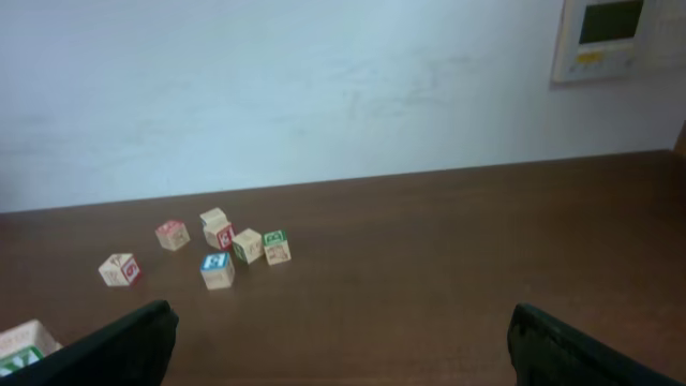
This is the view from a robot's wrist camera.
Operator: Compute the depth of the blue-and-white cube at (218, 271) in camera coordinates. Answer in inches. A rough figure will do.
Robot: Approx. 16 inches
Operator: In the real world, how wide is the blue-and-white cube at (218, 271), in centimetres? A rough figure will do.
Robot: Approx. 4 centimetres
